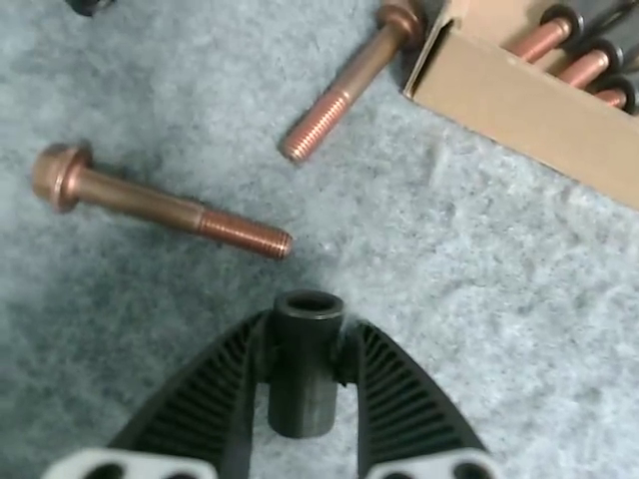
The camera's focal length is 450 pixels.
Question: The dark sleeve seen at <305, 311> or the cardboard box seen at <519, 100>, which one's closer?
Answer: The dark sleeve.

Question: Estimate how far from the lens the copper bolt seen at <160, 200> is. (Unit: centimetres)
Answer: 13.5 cm.

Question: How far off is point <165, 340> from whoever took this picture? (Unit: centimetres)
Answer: 13.1 cm.

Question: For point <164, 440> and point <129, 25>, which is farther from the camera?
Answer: Point <129, 25>.

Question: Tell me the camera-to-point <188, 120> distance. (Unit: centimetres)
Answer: 15.1 cm.

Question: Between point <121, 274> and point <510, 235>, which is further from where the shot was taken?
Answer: Point <510, 235>.

